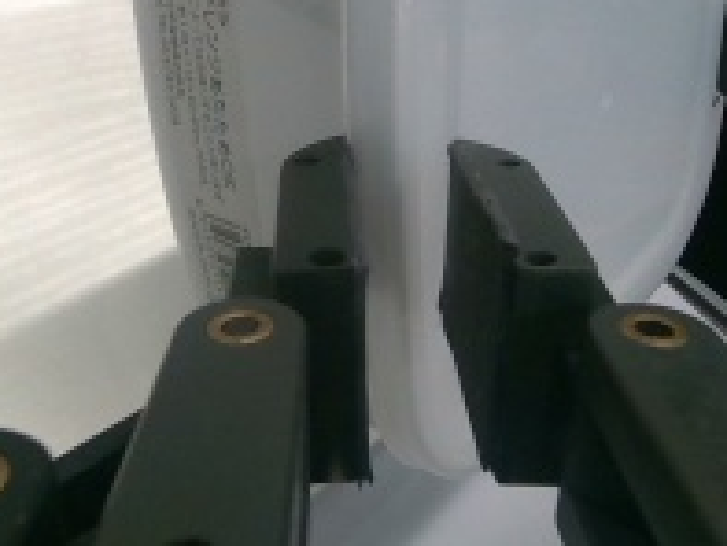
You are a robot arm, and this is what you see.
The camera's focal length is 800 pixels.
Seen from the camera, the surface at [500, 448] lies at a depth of 0.087 meters.
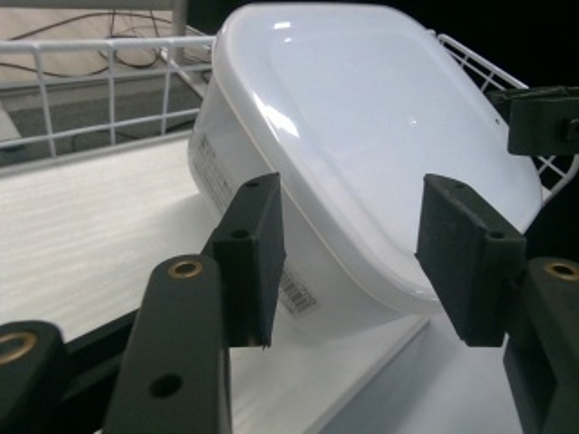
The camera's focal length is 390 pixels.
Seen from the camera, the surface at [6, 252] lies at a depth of 0.356 meters.
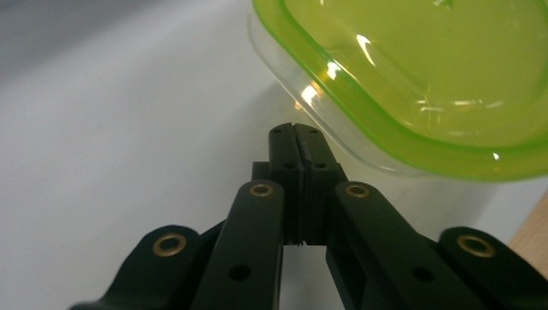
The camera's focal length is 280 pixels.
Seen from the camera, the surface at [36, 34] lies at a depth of 0.128 meters.
